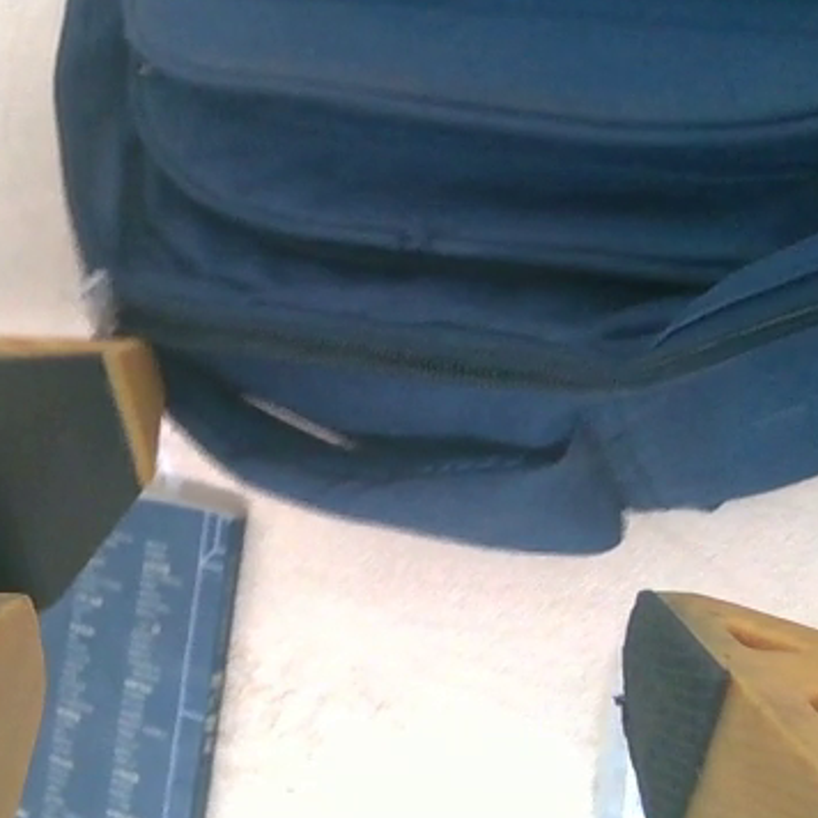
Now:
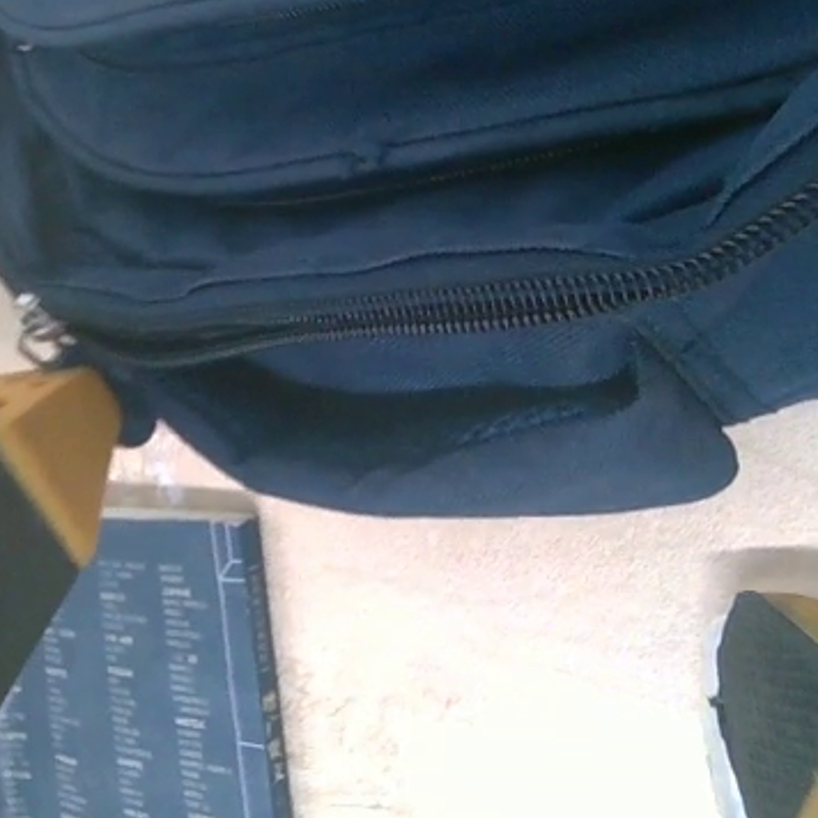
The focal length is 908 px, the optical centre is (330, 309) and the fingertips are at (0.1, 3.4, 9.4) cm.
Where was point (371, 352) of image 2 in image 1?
[378, 387]
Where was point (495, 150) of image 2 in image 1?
[510, 261]
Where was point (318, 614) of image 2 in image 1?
[280, 611]
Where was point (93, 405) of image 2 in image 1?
[152, 370]
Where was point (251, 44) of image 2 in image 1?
[342, 128]
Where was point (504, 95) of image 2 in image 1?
[528, 223]
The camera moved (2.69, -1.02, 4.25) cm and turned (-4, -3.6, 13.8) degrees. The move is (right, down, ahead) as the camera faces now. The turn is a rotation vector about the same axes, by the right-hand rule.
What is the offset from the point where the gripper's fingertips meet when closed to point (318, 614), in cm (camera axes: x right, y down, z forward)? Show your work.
Match in image 1: (280, 611)
Lens distortion: small
Without the rotation = (280, 611) rotated by (4, 3.6, -13.8) degrees = (402, 539)
Parallax in x = 402 - 318 = 84 px
Pixels from centre = 402 - 330 = 72 px
Depth = (focal length * move right - pixels from centre * move ahead) / parallax = (908 * 2.69 - 72 * 4.25) / 84 = (2442.52 - 306) / 84 = 2136.52 / 84 = 25.4 cm
Right of the camera = (x - centre x) * depth / focal length = (318 - 330) * 25.4 / 908 = -0.3 cm
Down from the camera = (y - centre y) * depth / focal length = (614 - 309) * 25.4 / 908 = 8.5 cm
Offset = (right, down, depth) - fingertips = (-0.3, 8.5, 25.4) - (0.1, 3.4, 9.4) = (-0.4, 5.1, 16.0) cm
Would the fingertips close on that exact spot? no
